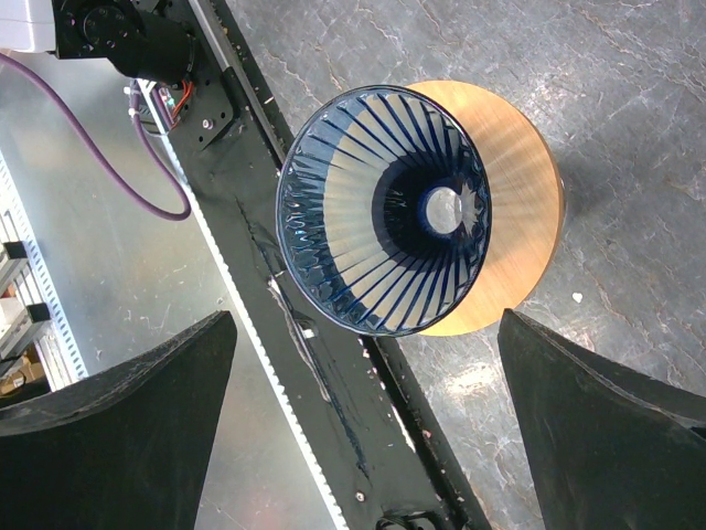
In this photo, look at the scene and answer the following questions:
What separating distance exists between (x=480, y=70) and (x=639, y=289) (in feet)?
0.625

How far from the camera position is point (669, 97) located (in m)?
0.284

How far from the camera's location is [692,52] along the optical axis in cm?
27.5

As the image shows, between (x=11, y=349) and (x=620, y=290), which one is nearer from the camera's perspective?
(x=620, y=290)

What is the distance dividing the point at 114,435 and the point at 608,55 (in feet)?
1.121

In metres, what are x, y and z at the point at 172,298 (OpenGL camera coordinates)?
(-0.213, -0.040, -0.573)

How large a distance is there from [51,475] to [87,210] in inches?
26.49

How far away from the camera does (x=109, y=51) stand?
0.416 meters

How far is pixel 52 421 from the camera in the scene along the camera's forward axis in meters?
0.071

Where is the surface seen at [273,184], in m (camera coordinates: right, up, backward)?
(-0.077, 0.078, -0.468)

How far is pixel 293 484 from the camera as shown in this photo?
0.499m

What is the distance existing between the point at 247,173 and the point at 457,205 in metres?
0.298

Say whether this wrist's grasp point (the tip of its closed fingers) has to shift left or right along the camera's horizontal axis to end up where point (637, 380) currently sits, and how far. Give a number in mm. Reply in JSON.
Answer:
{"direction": "right", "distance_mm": 50}

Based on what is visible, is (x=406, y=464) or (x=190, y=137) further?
(x=190, y=137)

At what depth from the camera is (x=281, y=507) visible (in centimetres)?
51.3

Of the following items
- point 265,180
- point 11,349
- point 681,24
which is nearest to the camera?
point 681,24

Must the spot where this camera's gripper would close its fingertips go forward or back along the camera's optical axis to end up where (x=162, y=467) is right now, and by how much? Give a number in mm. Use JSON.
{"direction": "back", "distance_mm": 49}

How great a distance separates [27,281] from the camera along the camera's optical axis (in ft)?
2.531

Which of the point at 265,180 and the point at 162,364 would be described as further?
the point at 265,180

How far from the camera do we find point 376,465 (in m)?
0.438

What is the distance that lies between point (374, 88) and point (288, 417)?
0.391 m

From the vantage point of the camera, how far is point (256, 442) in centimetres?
52.2

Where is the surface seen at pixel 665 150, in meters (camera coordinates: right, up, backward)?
(0.196, 0.072, -0.288)

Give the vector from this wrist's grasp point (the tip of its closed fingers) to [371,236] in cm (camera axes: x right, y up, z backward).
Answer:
(0.5, 3.2, -9.1)

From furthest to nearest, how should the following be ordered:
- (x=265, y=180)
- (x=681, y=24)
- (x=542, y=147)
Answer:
(x=265, y=180) > (x=681, y=24) > (x=542, y=147)

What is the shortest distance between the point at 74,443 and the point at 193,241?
49.0cm

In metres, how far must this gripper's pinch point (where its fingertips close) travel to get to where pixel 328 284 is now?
0.069
